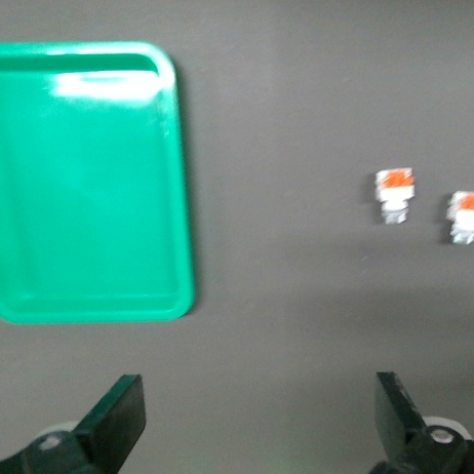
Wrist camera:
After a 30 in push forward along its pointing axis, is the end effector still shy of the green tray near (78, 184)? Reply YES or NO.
NO.

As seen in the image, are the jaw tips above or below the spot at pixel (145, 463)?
Above.

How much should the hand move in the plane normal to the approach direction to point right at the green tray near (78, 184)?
25 cm left, 11 cm up.

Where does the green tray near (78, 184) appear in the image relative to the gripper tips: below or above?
Above.

